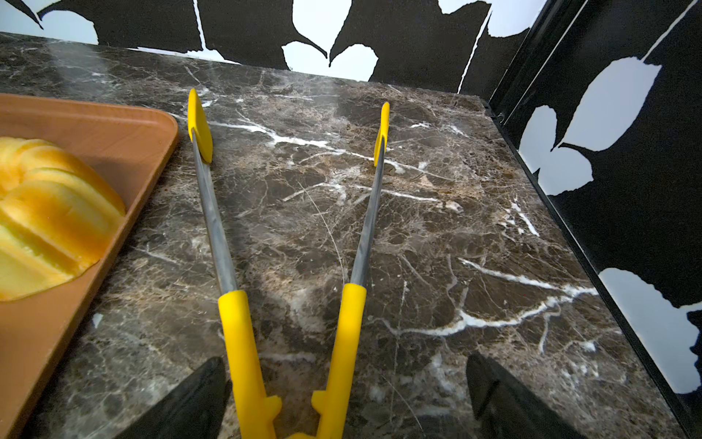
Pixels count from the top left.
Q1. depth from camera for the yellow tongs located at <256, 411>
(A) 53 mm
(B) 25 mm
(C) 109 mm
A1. C

